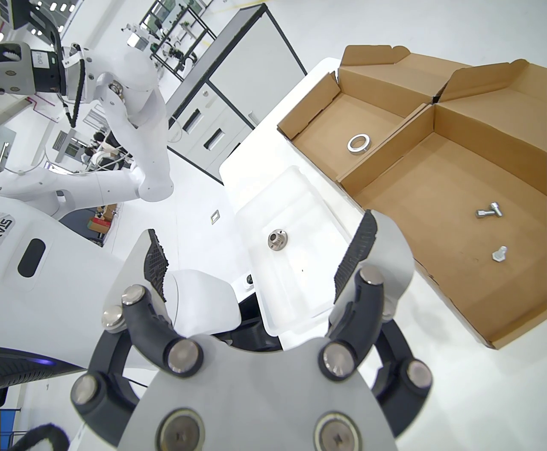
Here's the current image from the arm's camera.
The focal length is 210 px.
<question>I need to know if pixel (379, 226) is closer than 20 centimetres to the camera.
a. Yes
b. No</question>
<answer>a</answer>
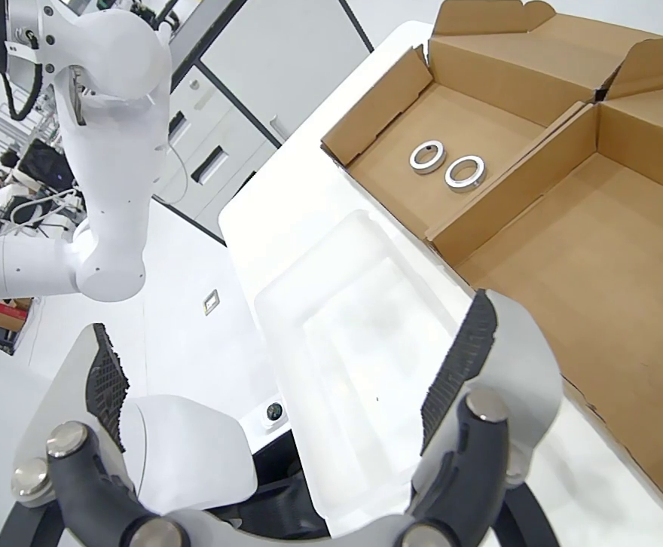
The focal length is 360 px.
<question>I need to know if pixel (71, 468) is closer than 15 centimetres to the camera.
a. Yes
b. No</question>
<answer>a</answer>
